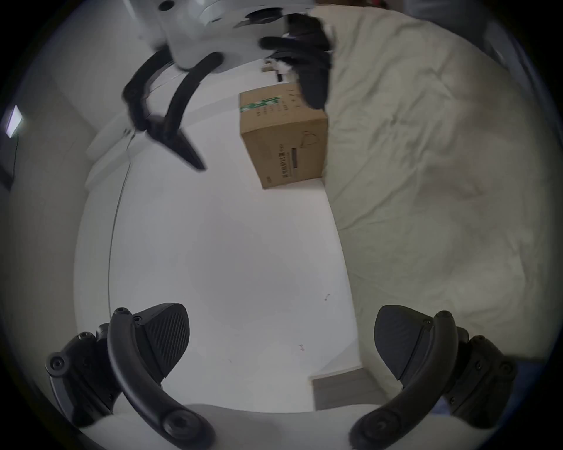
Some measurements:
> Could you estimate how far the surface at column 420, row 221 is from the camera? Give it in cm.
The surface at column 420, row 221 sits about 31.3 centimeters away.
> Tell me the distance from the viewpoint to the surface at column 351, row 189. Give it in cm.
About 73.9 centimeters.
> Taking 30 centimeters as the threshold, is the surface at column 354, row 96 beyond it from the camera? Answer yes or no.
Yes.
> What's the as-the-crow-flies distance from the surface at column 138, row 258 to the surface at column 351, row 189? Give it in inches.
~78.1 inches
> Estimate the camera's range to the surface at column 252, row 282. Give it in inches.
Approximately 44.3 inches.
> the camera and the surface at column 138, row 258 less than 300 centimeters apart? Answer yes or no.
Yes.
